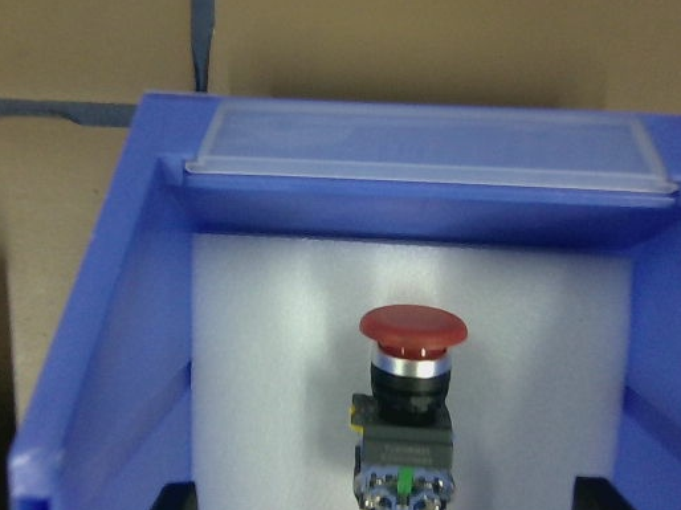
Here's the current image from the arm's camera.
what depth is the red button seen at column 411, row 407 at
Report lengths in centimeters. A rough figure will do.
Approx. 21 cm
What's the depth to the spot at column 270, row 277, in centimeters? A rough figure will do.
Approx. 25 cm
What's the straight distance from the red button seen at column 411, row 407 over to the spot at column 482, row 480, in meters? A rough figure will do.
Approx. 0.07 m
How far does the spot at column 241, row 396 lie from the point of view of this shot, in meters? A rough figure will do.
Approx. 0.25 m
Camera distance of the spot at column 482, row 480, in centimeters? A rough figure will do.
Approx. 25 cm
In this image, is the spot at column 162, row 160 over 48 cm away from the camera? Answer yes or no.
No
